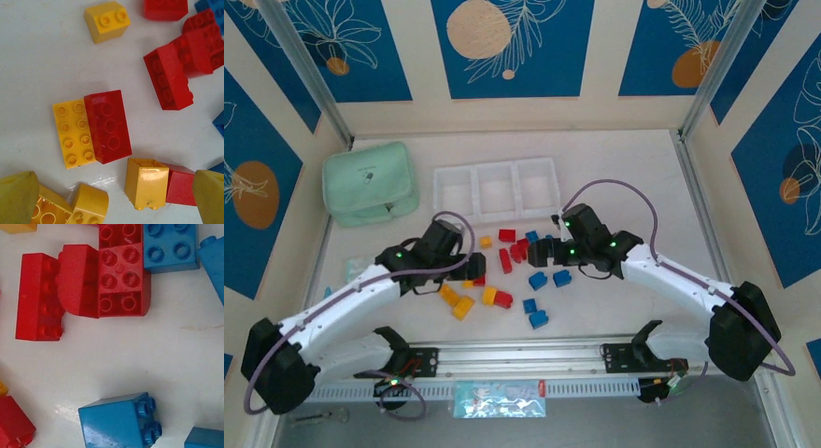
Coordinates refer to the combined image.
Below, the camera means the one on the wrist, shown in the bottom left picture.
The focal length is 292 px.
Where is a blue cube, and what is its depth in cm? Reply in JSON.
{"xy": [120, 425], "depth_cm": 17.3}
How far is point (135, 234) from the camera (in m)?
0.18
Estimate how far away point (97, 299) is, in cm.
20.3
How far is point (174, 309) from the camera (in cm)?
19.2
